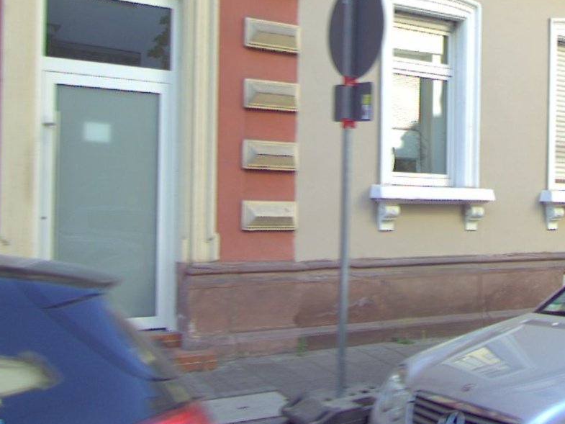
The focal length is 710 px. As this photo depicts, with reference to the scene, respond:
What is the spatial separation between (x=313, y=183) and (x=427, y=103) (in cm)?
223

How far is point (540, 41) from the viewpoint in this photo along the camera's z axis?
8.11 meters

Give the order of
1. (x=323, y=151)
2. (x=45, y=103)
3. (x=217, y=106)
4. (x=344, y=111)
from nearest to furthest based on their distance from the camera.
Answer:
(x=344, y=111), (x=45, y=103), (x=217, y=106), (x=323, y=151)

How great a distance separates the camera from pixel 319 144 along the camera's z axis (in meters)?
6.83

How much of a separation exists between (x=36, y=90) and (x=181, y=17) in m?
1.34

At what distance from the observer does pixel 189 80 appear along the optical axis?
6265mm

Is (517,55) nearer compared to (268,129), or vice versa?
(268,129)

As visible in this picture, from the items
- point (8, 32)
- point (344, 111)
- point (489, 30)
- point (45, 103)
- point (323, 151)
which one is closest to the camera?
point (344, 111)

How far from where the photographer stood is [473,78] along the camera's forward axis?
767cm

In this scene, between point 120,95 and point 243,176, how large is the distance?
1264 mm

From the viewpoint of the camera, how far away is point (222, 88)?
6.38 m

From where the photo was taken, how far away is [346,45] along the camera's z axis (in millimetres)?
4185

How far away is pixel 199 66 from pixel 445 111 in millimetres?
2964

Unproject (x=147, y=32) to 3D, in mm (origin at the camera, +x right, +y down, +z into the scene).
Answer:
(-1578, -2055, 8550)

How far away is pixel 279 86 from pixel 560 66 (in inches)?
161

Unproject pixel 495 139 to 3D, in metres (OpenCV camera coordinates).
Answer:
(2.43, -0.80, 7.87)

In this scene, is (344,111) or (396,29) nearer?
(344,111)

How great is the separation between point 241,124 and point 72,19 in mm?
3233

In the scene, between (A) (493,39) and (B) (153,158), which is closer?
(B) (153,158)

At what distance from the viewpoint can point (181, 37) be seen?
628 centimetres

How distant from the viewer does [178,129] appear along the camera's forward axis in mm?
6301

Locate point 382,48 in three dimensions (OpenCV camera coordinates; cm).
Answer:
(104, -161, 718)

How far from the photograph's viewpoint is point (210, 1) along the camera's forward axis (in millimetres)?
6291
